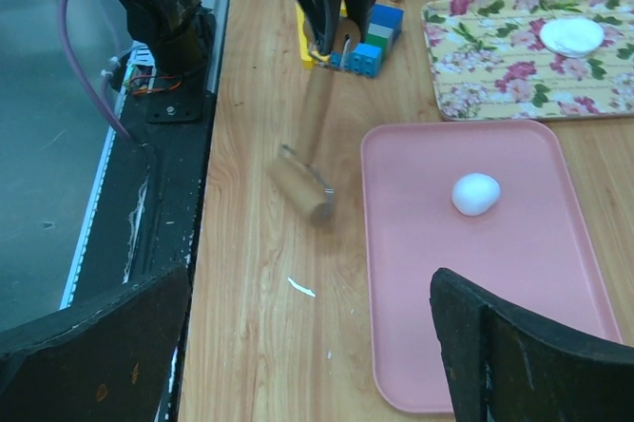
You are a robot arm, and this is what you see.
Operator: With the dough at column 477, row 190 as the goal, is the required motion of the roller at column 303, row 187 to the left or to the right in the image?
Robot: right
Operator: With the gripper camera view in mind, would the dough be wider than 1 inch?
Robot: yes
